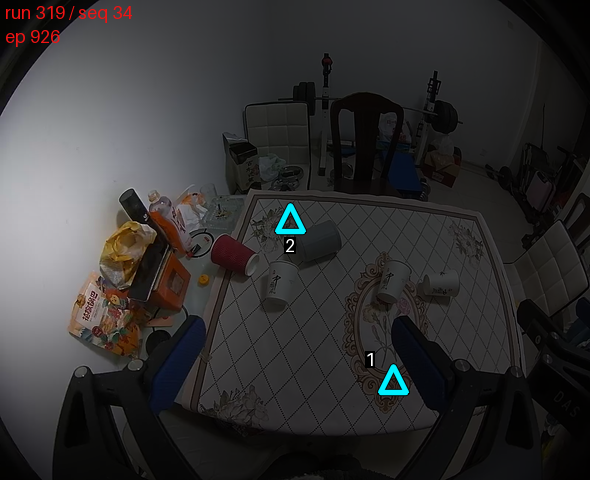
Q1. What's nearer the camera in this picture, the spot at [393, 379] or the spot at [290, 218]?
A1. The spot at [393, 379]

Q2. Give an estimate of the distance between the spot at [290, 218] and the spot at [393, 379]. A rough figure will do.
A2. About 538 mm

